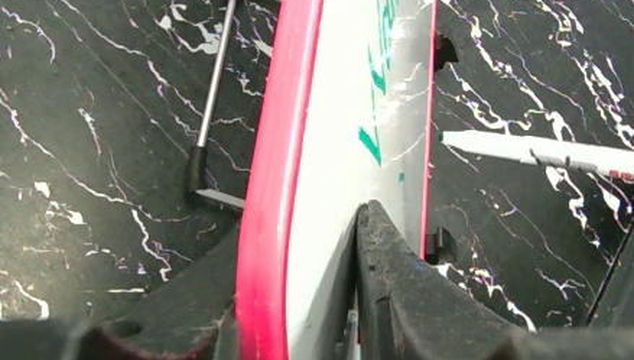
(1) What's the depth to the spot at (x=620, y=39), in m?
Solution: 0.579 metres.
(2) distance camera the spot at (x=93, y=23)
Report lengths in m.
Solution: 0.350 metres.
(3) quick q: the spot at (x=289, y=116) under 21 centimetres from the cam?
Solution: Yep.
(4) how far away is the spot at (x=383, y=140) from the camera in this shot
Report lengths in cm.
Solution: 17.1 centimetres.
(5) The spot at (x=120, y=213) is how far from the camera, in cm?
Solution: 32.5 centimetres.
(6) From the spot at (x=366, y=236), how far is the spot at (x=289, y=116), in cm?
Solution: 3.3 centimetres.
